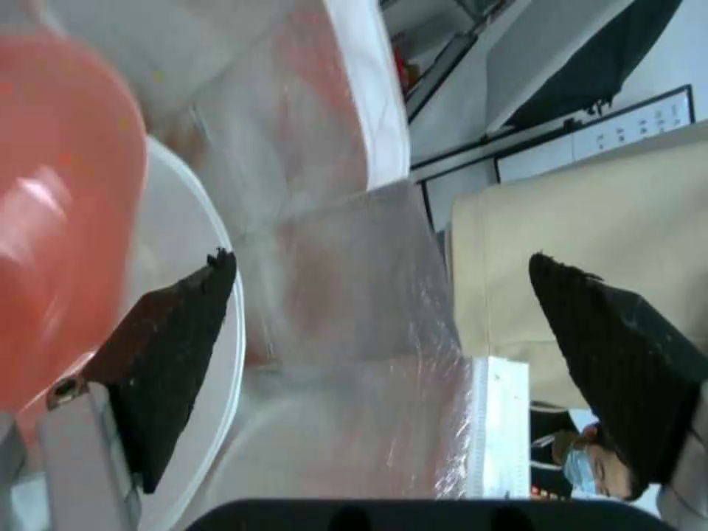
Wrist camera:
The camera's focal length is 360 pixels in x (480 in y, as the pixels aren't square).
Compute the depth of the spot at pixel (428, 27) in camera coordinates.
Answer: Depth: 195.9 centimeters.
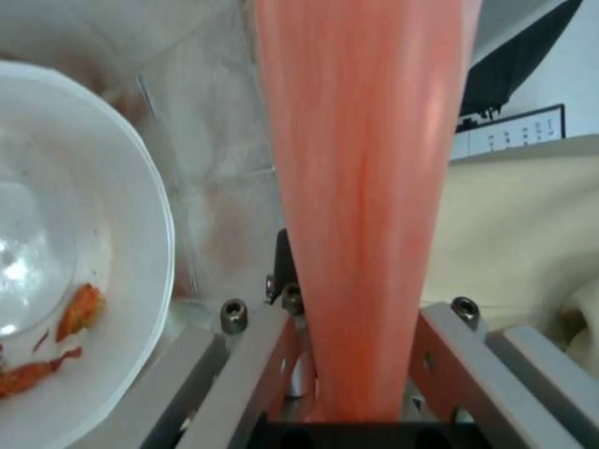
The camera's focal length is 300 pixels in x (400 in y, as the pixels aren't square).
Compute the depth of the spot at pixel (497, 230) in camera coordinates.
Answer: Depth: 60.3 centimeters.
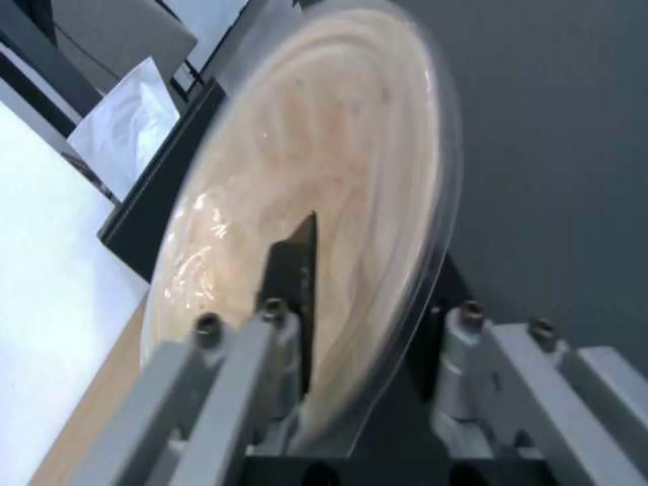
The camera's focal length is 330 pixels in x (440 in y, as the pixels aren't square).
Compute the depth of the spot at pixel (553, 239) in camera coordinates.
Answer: Depth: 12.4 centimeters.
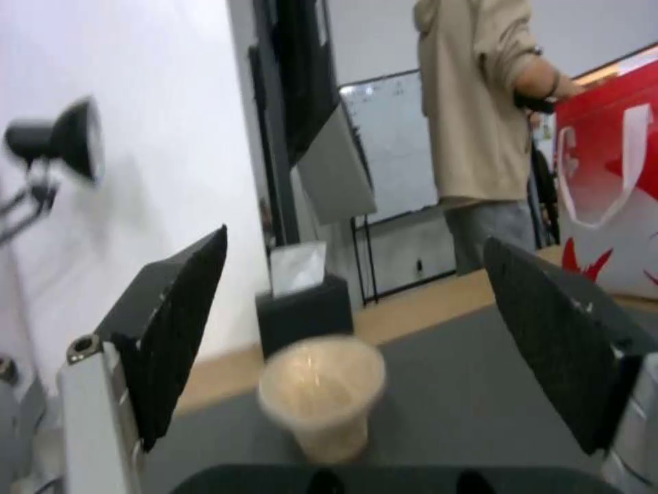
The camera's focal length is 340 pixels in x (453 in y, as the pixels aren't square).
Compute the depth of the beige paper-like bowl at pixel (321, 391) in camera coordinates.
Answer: Depth: 45.9 centimeters.
